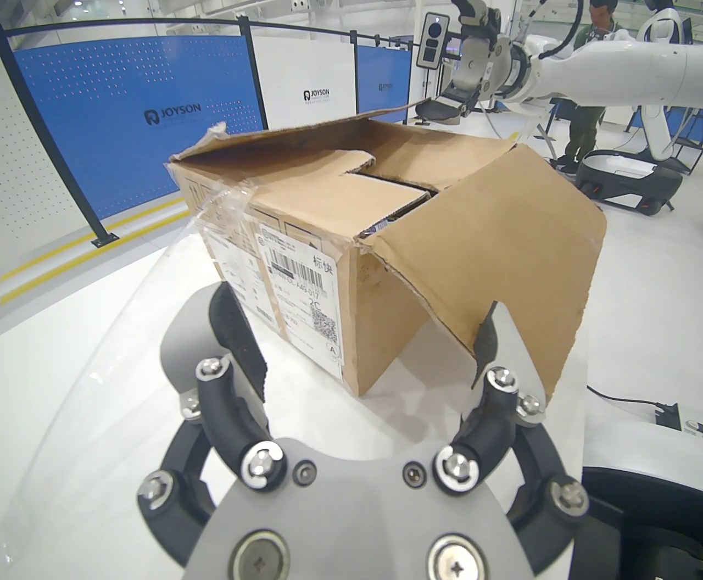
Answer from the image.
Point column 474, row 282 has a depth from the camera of 0.135 metres.
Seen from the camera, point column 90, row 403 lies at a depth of 0.232 metres.
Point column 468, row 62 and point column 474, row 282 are 0.333 metres apart.
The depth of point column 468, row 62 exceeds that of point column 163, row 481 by 0.243 metres.
